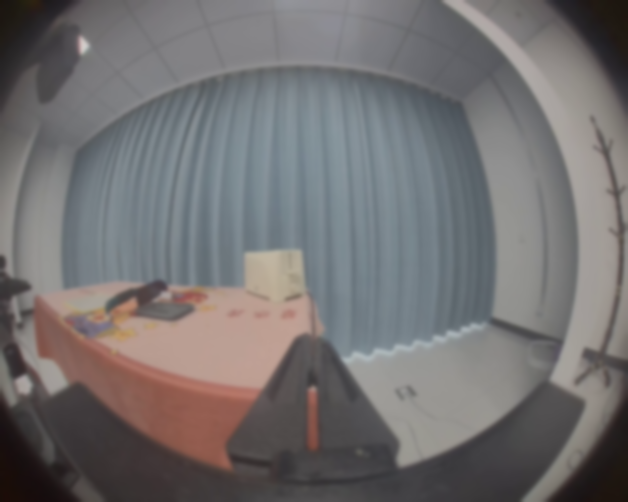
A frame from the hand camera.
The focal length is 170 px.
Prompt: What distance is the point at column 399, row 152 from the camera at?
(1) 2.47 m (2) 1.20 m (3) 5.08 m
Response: 2

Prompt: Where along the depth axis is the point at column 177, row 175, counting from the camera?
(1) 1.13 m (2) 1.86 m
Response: 1

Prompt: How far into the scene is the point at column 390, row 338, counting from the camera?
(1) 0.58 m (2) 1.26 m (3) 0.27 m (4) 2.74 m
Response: 2

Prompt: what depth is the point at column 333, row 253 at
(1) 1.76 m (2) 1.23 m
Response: 2

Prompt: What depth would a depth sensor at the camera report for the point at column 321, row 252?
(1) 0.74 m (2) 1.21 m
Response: 2

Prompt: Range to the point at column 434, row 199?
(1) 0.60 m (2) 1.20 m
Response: 2

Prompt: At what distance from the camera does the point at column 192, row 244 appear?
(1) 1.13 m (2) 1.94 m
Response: 1

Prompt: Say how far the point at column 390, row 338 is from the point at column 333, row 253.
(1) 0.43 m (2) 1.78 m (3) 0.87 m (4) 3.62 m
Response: 3

